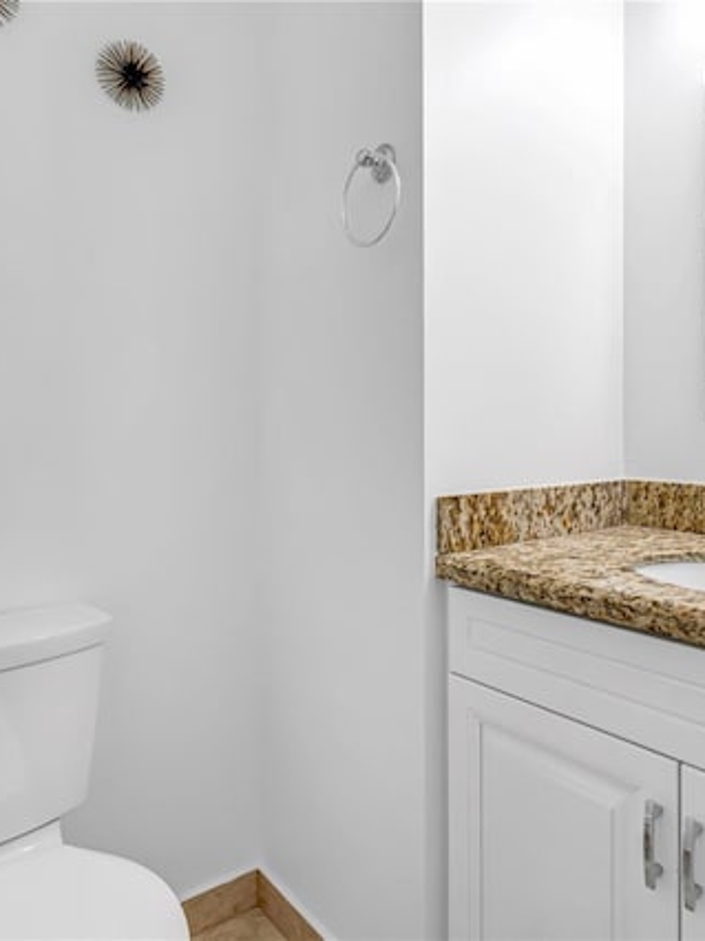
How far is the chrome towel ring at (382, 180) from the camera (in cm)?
129.7
